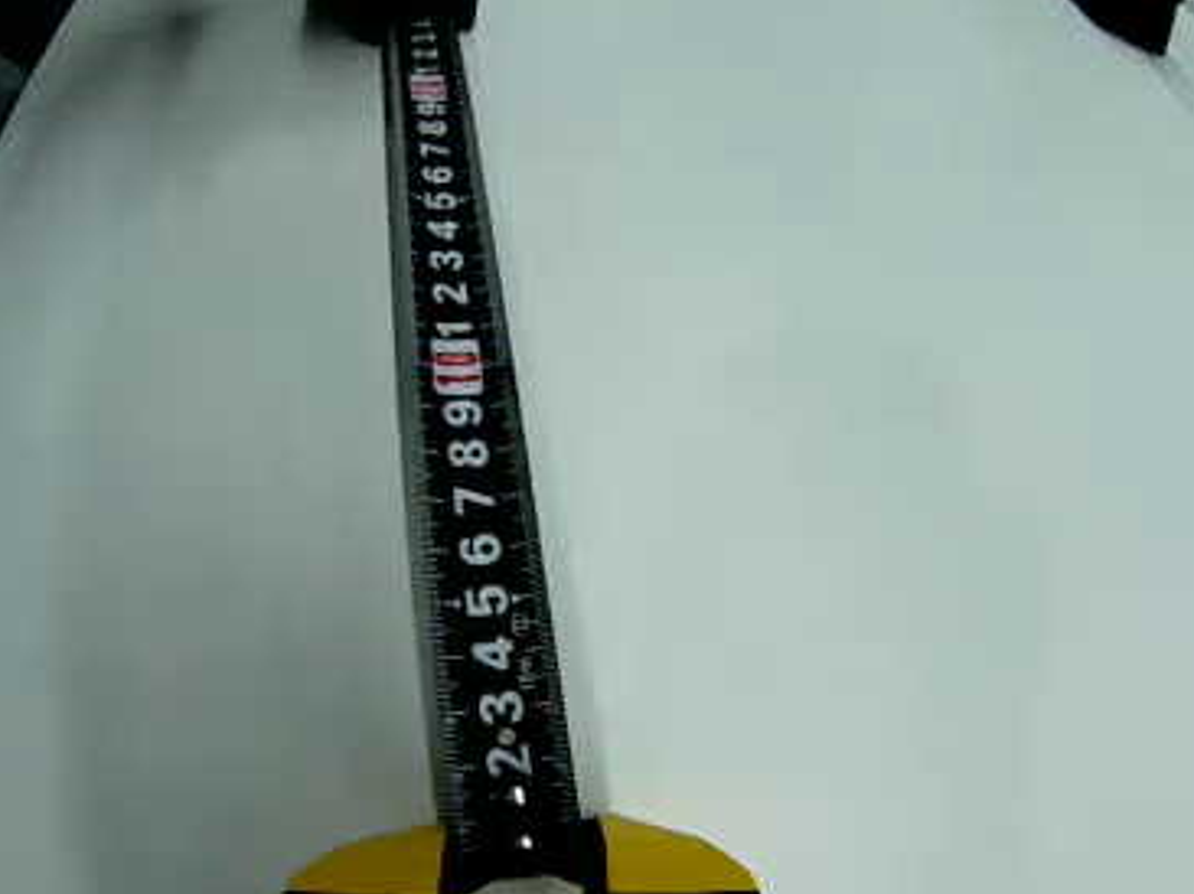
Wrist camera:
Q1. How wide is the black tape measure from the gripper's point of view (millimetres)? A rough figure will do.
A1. 21

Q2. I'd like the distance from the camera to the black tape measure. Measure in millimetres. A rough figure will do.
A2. 114

